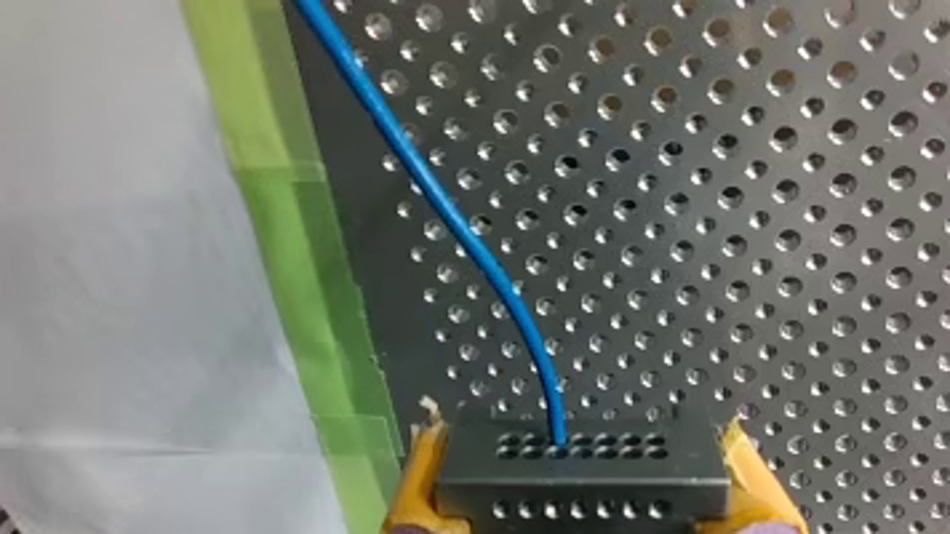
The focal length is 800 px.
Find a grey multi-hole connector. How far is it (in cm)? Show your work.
Pixel: (625, 487)
Opposite edges: (442, 474), (727, 488)
Span in pixels = sqrt((727 - 442)**2 + (488 - 474)**2) = 285 px
Physical span ~ 4.0 cm
Distance from the camera = focal length * physical span / span in pixels = 800 * 4.0 / 285 = 11.2 cm
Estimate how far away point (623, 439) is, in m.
0.122
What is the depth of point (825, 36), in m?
0.271
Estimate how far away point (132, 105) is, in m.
0.329
